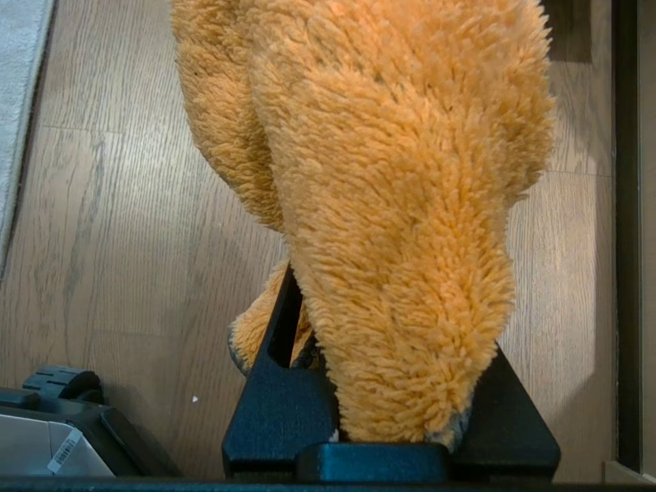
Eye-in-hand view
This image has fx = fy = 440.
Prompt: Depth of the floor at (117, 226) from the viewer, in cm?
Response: 64.5 cm

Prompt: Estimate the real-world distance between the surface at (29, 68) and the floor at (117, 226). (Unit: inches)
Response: 11.3 in

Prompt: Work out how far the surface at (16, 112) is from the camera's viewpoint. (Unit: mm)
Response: 657 mm

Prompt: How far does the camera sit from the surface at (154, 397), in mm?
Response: 613 mm

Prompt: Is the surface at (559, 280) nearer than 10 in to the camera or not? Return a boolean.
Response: false

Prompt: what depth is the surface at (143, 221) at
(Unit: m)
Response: 0.648 m

